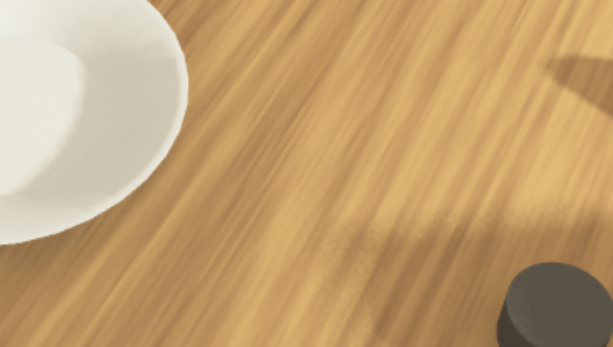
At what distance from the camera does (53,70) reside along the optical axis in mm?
495

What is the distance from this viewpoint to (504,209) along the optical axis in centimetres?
47.4

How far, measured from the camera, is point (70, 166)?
0.467 m

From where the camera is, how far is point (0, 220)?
0.439 m

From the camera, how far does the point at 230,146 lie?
19.03 inches

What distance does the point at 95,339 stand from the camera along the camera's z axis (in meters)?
0.429

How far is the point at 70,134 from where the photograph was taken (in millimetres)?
476
